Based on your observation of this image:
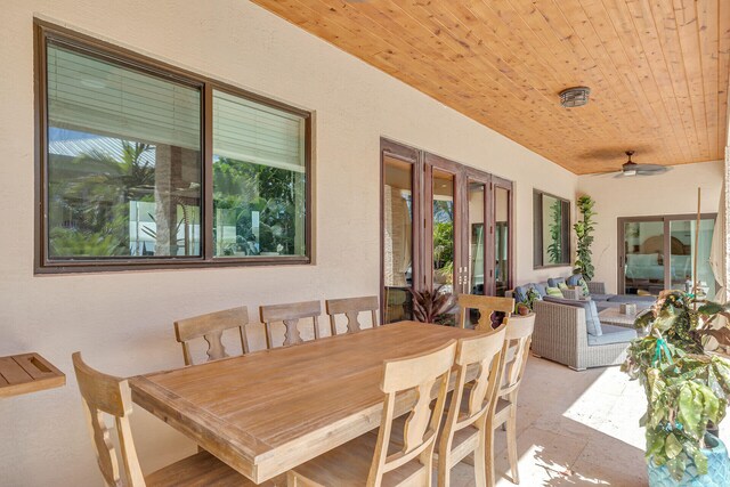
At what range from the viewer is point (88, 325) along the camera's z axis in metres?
2.01

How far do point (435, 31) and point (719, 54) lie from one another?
8.00 feet

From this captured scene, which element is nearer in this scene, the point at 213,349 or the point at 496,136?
the point at 213,349

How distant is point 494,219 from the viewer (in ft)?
19.6

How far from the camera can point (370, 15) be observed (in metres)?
2.85

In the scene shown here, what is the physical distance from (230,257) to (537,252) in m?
6.14

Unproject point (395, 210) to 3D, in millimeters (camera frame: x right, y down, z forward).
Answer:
(306, -335, 4145)

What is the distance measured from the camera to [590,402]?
370 centimetres

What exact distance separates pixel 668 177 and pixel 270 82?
8.73m

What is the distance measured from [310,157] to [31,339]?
2.06 meters

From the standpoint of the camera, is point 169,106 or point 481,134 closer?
point 169,106

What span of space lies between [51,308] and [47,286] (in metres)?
0.10

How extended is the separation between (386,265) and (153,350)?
7.32ft

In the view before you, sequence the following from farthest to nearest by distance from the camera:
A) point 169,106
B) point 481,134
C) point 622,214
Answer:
point 622,214, point 481,134, point 169,106

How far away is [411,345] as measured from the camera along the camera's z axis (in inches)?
91.0

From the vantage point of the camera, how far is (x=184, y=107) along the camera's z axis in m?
2.51

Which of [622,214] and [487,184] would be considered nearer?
[487,184]

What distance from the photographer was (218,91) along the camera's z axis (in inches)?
105

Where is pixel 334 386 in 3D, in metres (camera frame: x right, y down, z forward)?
(-0.12, 0.56, 1.62)

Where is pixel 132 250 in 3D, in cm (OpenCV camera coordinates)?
(-127, 4, 224)

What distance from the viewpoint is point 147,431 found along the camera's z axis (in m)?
2.27

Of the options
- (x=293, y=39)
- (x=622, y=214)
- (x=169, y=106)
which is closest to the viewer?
(x=169, y=106)

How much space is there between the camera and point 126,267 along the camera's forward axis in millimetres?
2174
